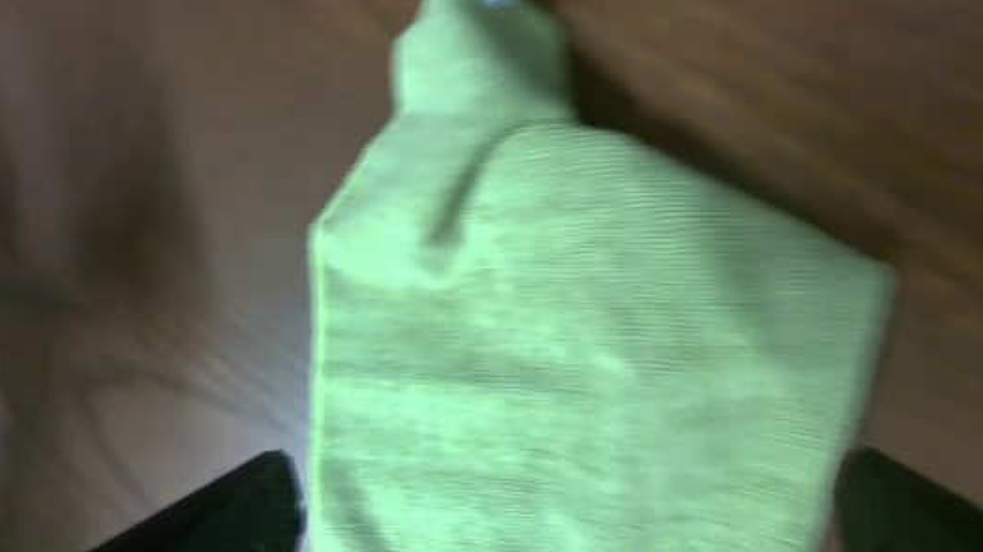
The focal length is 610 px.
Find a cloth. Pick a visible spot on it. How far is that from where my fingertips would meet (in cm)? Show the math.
Where the fingertips would meet: at (557, 497), depth ≈ 9.5 cm
Cloth: at (599, 331), depth ≈ 21.9 cm
Ahead = object depth - fingertip depth = 21.9 - 9.5 = 12.4 cm
Right of the fingertips ≈ 1.5 cm
Down from the fingertips ≈ -1.4 cm
Straight-line distance = sqrt(ahead^2 + right^2 + down^2) = sqrt(12.4^2 + 1.5^2 + (-1.4)^2) = 12.6 cm
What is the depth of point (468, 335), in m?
0.25
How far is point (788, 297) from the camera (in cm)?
20.8
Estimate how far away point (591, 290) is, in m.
0.22
